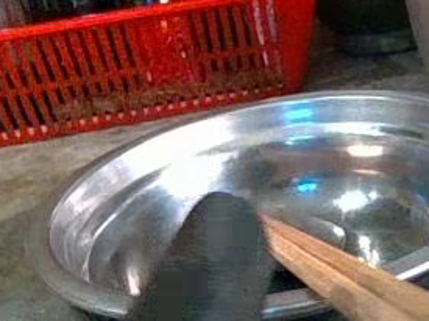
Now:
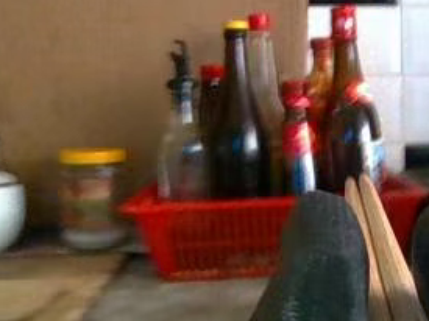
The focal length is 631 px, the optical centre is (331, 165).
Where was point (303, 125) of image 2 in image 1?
out of view
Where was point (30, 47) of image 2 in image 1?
out of view
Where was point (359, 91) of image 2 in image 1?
out of view
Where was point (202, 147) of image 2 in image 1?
out of view
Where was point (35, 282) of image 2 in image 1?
out of view
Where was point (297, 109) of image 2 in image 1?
out of view
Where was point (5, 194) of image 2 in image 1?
out of view
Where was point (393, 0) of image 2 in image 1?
out of view
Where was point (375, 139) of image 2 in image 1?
out of view
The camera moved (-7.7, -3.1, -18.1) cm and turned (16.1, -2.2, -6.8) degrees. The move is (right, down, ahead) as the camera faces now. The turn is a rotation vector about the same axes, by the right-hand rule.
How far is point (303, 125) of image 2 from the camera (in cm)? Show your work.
Match in image 1: out of view, so can't triangulate
Estimated depth ≈ 66.9 cm
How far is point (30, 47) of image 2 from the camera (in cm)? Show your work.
Match in image 1: out of view, so can't triangulate
Estimated depth ≈ 81.3 cm
